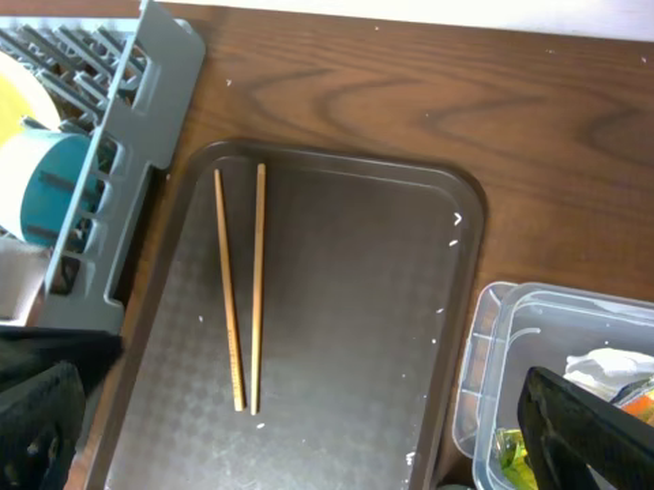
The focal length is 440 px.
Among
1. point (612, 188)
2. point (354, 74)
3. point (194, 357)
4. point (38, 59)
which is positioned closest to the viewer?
point (612, 188)

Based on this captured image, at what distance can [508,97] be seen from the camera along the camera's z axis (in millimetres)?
414

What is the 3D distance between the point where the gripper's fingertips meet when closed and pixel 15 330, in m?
0.245

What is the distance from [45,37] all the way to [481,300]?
20.88 inches

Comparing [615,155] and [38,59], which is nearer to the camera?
[615,155]

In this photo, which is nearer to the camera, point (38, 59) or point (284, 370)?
point (284, 370)

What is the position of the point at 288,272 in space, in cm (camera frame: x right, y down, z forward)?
(-3.8, 2.6, 42.0)

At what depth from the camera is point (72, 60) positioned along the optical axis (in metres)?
0.485

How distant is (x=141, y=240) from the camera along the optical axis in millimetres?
460

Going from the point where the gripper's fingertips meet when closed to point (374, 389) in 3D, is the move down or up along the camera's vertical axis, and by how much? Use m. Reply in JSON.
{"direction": "down", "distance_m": 0.089}

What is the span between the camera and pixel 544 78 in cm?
41.2

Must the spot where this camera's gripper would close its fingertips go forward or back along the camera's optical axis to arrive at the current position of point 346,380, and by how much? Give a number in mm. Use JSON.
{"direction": "forward", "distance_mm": 291}

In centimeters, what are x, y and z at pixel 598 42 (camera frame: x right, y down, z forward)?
(24.1, -18.0, 40.8)

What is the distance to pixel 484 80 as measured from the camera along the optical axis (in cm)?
42.3

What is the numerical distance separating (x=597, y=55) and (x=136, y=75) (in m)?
0.427

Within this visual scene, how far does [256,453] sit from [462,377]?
0.190 metres

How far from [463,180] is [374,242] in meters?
0.097

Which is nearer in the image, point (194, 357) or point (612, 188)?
point (612, 188)

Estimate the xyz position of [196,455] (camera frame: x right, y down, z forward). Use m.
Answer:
(-0.120, 0.194, 0.399)

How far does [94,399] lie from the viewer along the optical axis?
43.3 centimetres

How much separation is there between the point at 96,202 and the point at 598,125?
454mm

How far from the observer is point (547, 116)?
40.3 cm

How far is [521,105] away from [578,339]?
208 mm

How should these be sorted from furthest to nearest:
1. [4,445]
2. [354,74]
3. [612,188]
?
[354,74], [612,188], [4,445]

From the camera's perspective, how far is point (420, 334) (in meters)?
0.382

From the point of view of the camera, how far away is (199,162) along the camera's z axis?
1.535 ft

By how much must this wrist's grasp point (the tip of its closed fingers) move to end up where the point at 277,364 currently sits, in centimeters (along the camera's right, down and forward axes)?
(-3.9, 7.4, 30.7)
